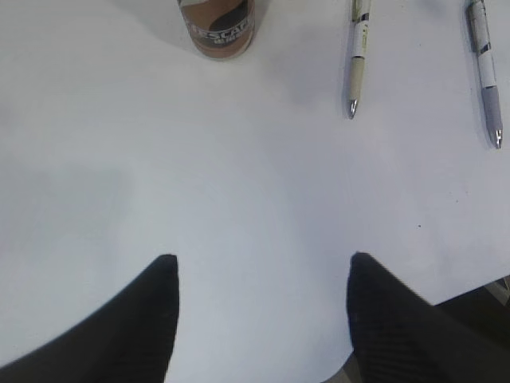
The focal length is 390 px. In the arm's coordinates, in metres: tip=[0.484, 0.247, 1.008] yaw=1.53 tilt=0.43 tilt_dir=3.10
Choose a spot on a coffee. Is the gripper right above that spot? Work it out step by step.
Coffee: at (220, 24)
Spot straight below the gripper: (258, 230)
Error right in the image ≈ -0.030 m
Error up in the image ≈ 0.152 m
Image right, in the arm's axes = (cos(yaw), sin(yaw)) = (cos(1.53), sin(1.53)) = (0.041, 0.999)
Image up, in the arm's axes = (-sin(yaw), cos(yaw)) = (-0.999, 0.041)
Move = error right · image right + error up · image up = -0.030 · (0.041, 0.999) + 0.152 · (-0.999, 0.041) = (-0.153, -0.024) m
New position = tip + move = (0.484, 0.247) + (-0.153, -0.024) = (0.331, 0.223) m
Length of the move = √((-0.153)² + (-0.024)²) = 0.155 m
Lined up (within 0.02 m)? 0.155 ≥ 0.02, so no
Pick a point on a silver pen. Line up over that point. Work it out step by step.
Silver pen: at (476, 16)
Spot straight below the gripper: (258, 230)
Error right in the image ≈ 0.194 m
Error up in the image ≈ 0.195 m
Image right, in the arm's axes = (cos(yaw), sin(yaw)) = (cos(1.53), sin(1.53)) = (0.041, 0.999)
Image up, in the arm's axes = (-sin(yaw), cos(yaw)) = (-0.999, 0.041)
Move = error right · image right + error up · image up = 0.194 · (0.041, 0.999) + 0.195 · (-0.999, 0.041) = (-0.187, 0.202) m
New position = tip + move = (0.484, 0.247) + (-0.187, 0.202) = (0.297, 0.449) m
Length of the move = √((-0.187)² + 0.202²) = 0.275 m
Lined up before the move (within 0.02 m)? 0.275 ≥ 0.02, so no
